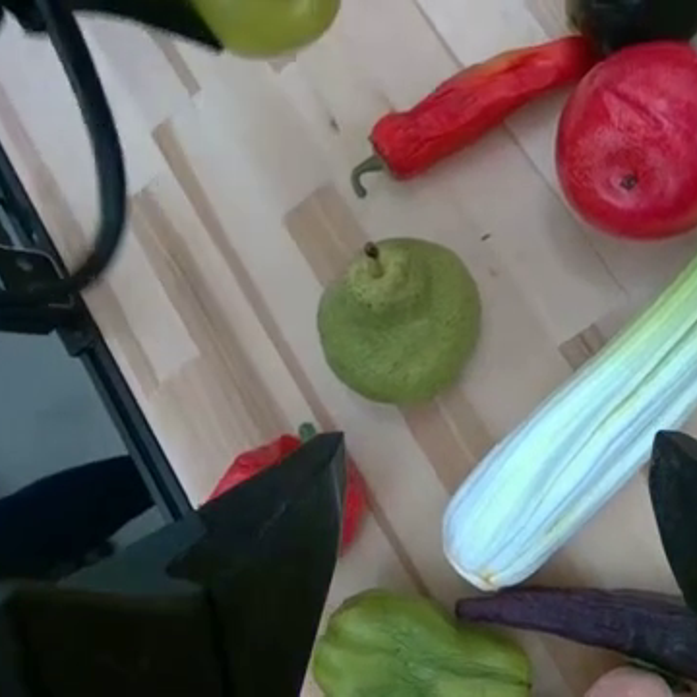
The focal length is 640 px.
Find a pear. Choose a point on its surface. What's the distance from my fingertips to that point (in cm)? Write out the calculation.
Where the fingertips would meet: at (501, 455), depth ≈ 10.9 cm
Pear: at (399, 318), depth ≈ 26.7 cm
Ahead = object depth - fingertip depth = 26.7 - 10.9 = 15.8 cm
Right of the fingertips ≈ -2.8 cm
Down from the fingertips ≈ -3.1 cm
Total distance = √(ahead² + right² + down²) = √(15.8² + (-2.8)² + (-3.1)²) = 16.3 cm
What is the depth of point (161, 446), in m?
0.39
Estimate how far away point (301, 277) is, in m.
0.36
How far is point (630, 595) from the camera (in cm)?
29.9
